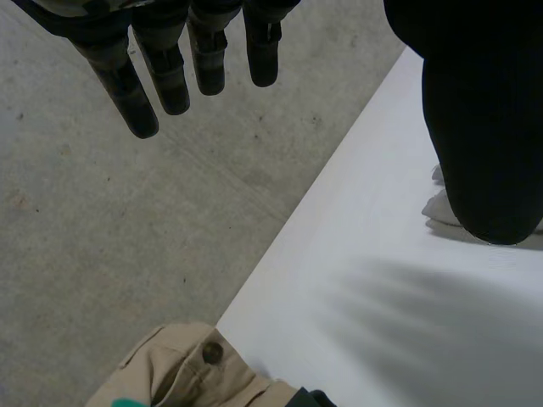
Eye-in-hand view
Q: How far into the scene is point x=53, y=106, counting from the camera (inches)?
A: 22.5 in
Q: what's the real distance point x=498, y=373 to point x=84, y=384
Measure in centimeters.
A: 64.3 cm
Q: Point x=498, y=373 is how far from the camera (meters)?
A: 0.175 m
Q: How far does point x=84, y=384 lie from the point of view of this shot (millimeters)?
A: 578 mm
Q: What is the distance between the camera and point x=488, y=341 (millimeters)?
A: 190 mm
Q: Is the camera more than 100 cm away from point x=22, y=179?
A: no
